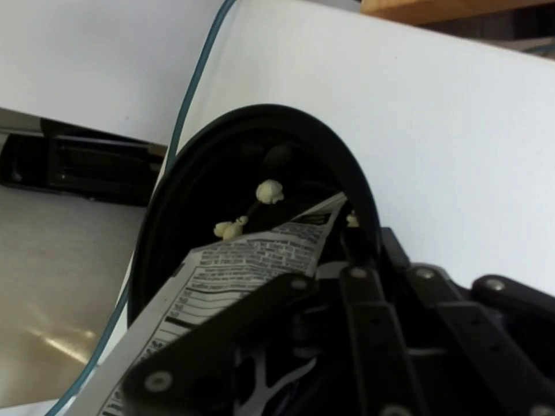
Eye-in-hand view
Locate the bowl and estimate the distance from the camera (centimetres). Answer in JSON.

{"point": [150, 249], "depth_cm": 24.7}

Could you check which is nearer to the camera, the point at (456,305) or the point at (95,353)? Answer in JSON.

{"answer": "point at (456,305)"}

